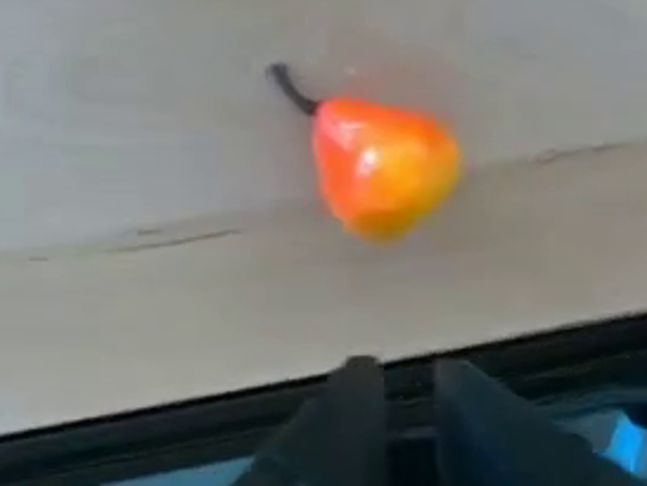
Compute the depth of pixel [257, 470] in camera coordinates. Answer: about 6.9 centimetres
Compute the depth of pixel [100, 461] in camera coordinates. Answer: about 23.9 centimetres
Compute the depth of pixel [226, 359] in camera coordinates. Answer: about 23.0 centimetres
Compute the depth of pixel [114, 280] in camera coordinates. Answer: about 21.6 centimetres
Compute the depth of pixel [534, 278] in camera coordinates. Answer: about 23.0 centimetres
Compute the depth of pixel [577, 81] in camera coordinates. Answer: about 20.6 centimetres
